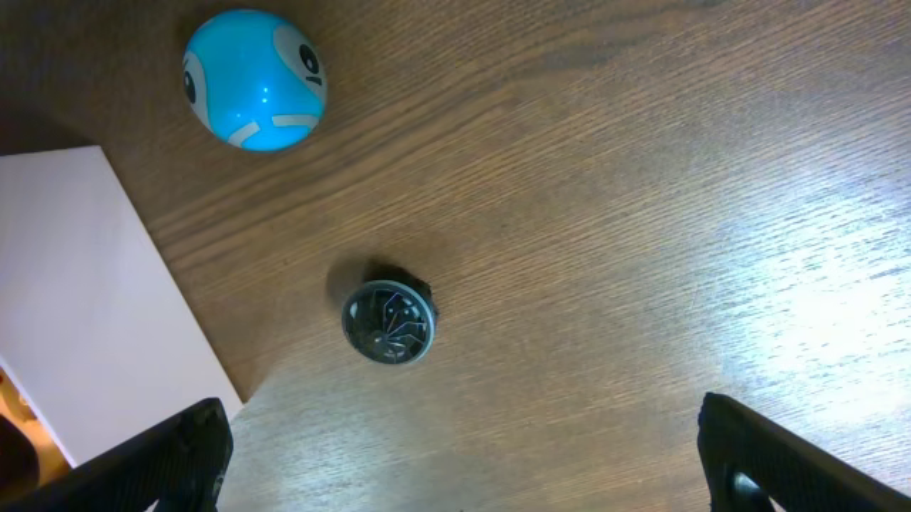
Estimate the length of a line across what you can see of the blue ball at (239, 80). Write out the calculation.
Real size ≈ 5.8 cm
Opposite edges: (184, 80), (325, 80)
Size in pixels = 325 − 184 = 141 px
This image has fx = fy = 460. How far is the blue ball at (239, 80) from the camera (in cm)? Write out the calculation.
Depth = focal length × real size ÷ size in pixels = 460 × 5.8 ÷ 141 = 18.9 cm
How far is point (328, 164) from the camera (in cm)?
25.3
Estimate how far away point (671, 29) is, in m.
0.208
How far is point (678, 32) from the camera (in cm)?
20.8
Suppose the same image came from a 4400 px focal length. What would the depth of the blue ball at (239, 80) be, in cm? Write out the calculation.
Depth = focal length × real size ÷ size in pixels = 4400 × 5.8 ÷ 141 = 181.0 cm
